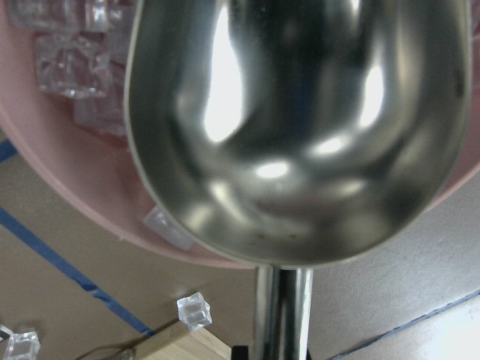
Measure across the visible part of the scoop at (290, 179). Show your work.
Physical size ≈ 9.6 cm
Endpoints: (143, 179), (443, 179)
Apparent size = 443 - 143 = 300 px
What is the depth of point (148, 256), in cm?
27.0
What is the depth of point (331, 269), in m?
0.33
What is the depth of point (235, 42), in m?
0.12
